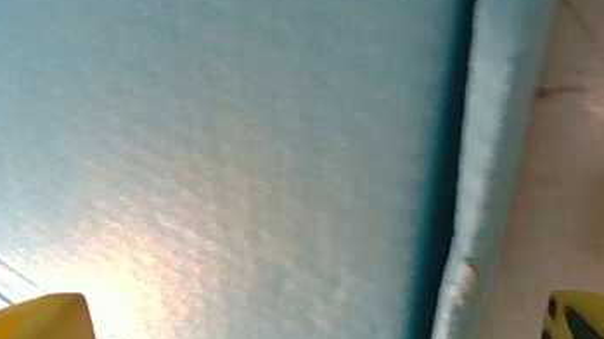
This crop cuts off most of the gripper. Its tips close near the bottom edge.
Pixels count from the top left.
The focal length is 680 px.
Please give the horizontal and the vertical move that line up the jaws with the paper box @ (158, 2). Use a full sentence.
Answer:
For a straight-on approach to the paper box, shift the end effector 1.0 in left and 1.4 in up.
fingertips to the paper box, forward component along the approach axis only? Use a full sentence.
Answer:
The paper box lies ahead of the gripper tips, along the gripper axis, by 1.4 in.
